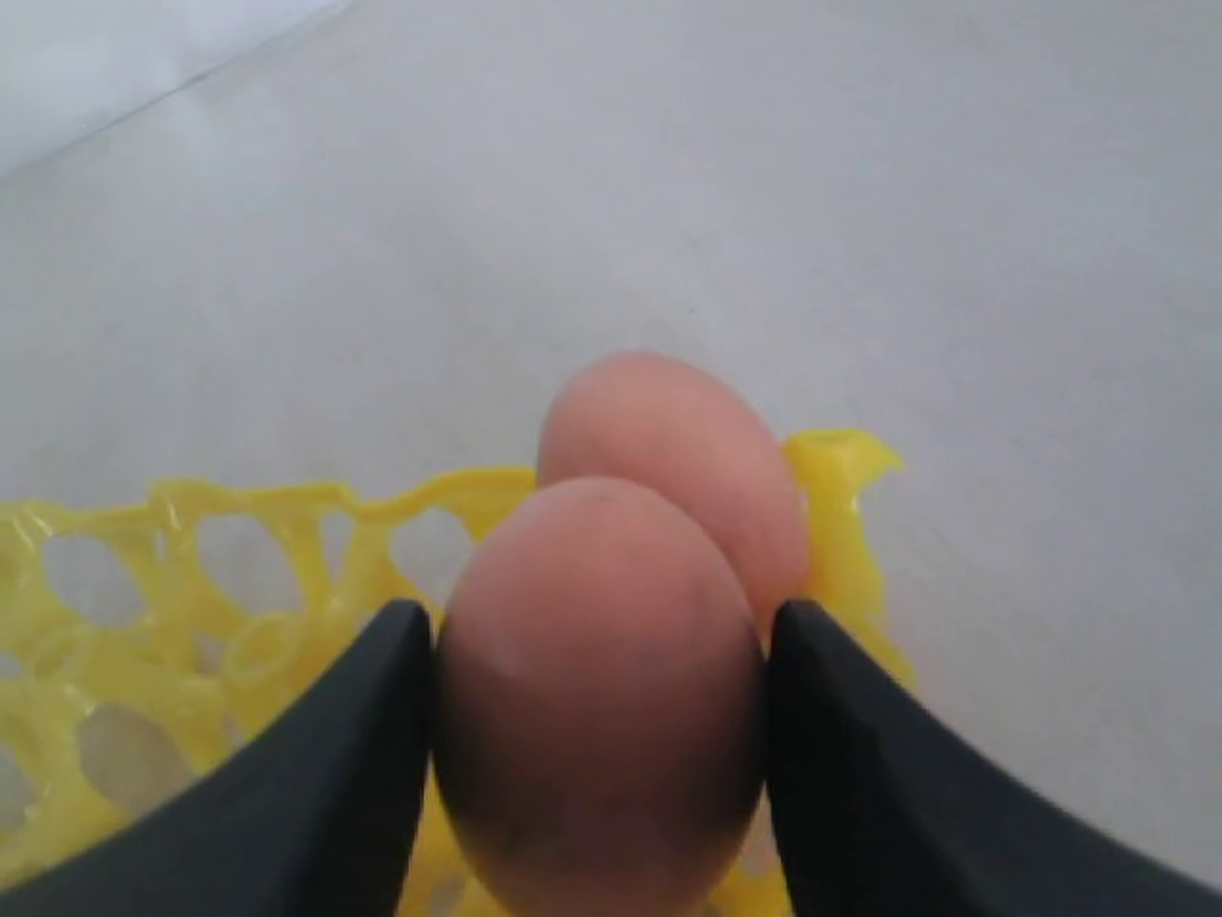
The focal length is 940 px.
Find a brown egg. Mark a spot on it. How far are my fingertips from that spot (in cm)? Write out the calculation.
Where the fingertips would meet: pixel (604, 672), depth ≈ 12.0 cm
Brown egg: pixel (600, 740), depth ≈ 10.1 cm
Ahead = object depth - fingertip depth = 10.1 - 12.0 = -1.9 cm
Right of the fingertips ≈ 0.0 cm
Down from the fingertips ≈ 0.2 cm
Total distance = √(ahead² + right² + down²) = √((-1.9)² + 0.0² + 0.2²) = 1.9 cm
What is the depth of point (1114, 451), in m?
0.198
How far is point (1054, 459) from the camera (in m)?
0.202
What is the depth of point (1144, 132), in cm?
27.6
